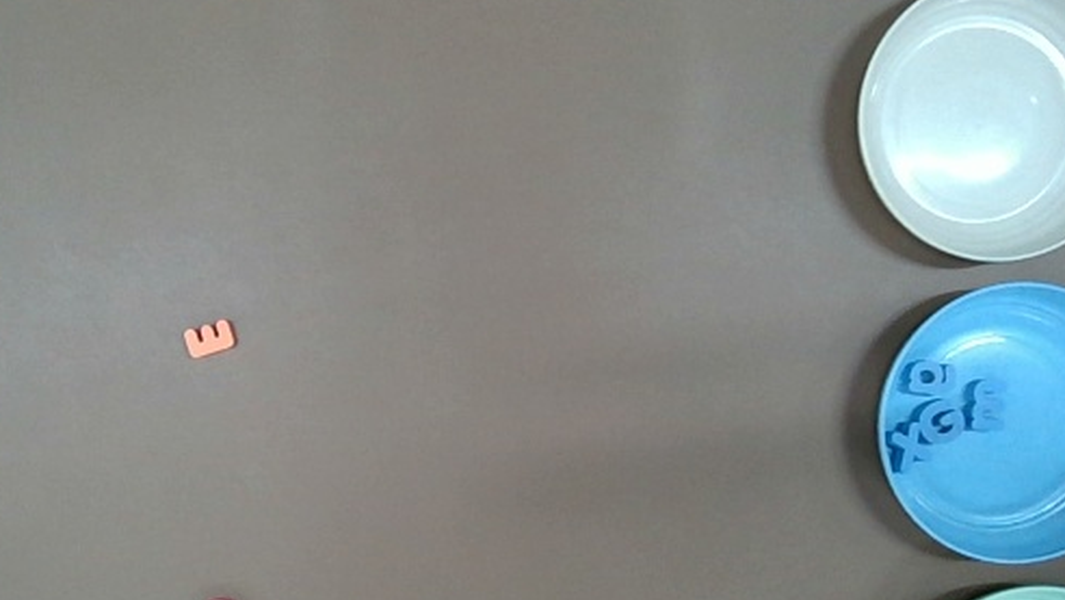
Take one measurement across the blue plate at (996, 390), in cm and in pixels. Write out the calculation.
Real size ≈ 19.4 cm
Edges: (994, 287), (994, 562)
Apparent size = 562 − 287 = 275 px
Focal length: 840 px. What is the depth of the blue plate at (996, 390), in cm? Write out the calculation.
Depth = focal length × real size ÷ apparent size = 840 × 19.4 ÷ 275 = 59.3 cm
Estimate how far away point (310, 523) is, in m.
0.602
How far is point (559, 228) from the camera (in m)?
0.594
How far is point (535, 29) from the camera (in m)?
0.587
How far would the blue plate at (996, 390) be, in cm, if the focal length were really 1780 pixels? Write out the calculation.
Depth = focal length × real size ÷ apparent size = 1780 × 19.4 ÷ 275 = 125.6 cm
